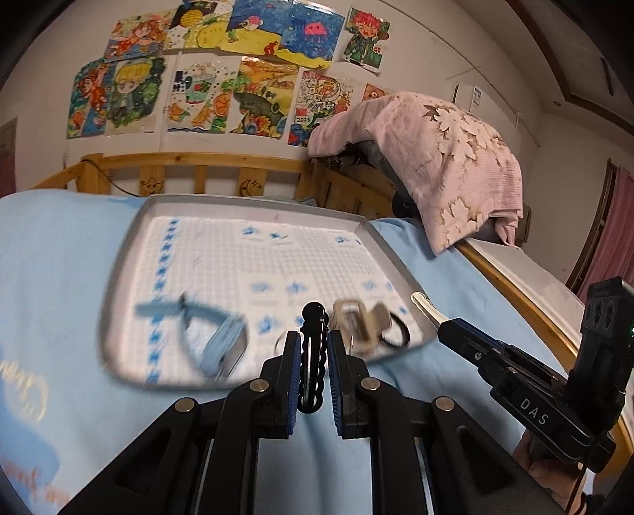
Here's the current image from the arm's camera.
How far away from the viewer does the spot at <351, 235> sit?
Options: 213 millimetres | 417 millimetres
417 millimetres

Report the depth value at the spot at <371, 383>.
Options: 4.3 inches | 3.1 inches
3.1 inches

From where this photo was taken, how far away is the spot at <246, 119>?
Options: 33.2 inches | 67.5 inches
33.2 inches

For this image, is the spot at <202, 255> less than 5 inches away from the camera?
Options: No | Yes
No

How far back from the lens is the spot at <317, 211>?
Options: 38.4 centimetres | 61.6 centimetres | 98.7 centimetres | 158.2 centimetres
38.4 centimetres

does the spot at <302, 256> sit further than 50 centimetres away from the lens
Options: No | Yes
No

